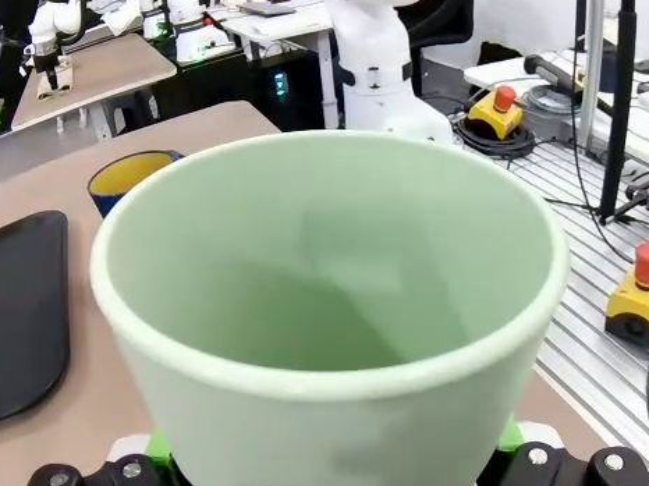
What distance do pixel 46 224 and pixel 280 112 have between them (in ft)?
6.180

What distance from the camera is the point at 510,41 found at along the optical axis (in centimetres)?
273.9

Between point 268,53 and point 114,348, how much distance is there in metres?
2.387

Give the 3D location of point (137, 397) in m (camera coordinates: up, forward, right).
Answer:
(-0.117, 0.352, -0.142)

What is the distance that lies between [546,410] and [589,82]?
686mm

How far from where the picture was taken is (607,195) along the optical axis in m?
0.590

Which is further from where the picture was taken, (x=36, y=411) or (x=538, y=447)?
(x=36, y=411)

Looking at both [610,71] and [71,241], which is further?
[610,71]

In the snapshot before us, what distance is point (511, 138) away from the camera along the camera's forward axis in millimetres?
891

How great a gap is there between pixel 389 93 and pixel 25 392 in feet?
2.035

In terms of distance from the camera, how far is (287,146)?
124 millimetres

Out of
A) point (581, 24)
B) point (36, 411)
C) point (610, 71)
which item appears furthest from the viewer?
point (581, 24)

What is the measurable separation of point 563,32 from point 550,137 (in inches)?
76.78

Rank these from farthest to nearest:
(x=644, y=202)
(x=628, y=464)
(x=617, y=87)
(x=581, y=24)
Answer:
(x=581, y=24), (x=644, y=202), (x=617, y=87), (x=628, y=464)

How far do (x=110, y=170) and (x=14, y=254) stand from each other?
24.0cm

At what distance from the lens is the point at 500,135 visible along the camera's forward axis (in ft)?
2.851

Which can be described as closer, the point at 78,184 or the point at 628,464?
the point at 628,464

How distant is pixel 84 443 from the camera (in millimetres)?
320

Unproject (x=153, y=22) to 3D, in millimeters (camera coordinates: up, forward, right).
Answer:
(1080, 2227, -842)

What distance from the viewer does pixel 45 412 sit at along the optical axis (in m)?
0.345

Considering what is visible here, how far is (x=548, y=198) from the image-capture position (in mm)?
740

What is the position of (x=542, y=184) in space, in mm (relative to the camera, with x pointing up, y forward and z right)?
(97, 775, 358)

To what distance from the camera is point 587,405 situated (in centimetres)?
44.5
